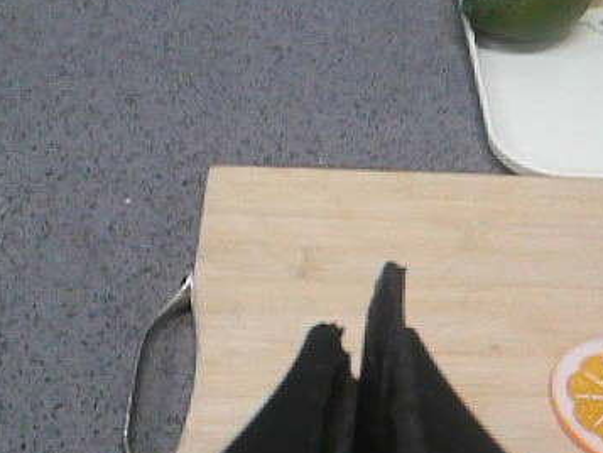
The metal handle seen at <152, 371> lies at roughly fourteen inches from the camera.
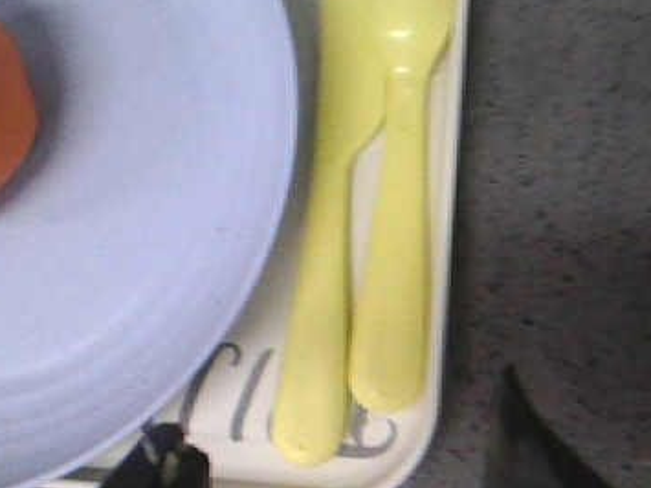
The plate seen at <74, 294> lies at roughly eleven inches from the camera.
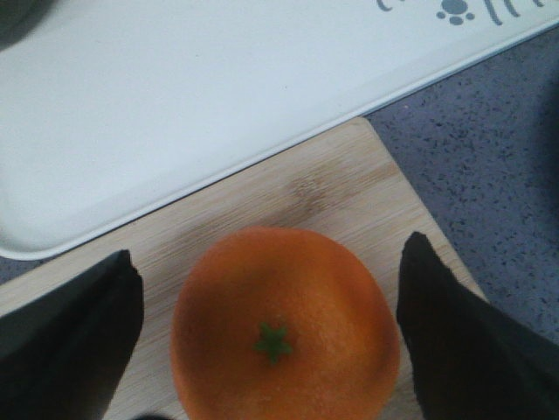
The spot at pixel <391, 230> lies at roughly seven inches from the camera.
